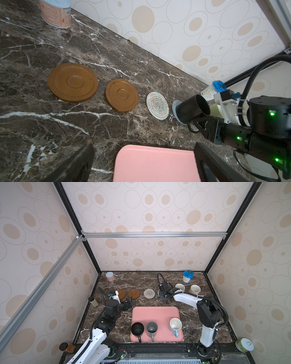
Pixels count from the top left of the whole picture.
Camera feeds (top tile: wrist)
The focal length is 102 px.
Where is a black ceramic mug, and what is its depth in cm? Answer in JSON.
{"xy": [192, 108], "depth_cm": 36.3}
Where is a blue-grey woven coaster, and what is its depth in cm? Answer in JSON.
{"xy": [175, 107], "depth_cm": 43.4}
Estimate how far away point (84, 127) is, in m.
0.236
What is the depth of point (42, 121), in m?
0.205
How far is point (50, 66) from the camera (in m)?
0.261
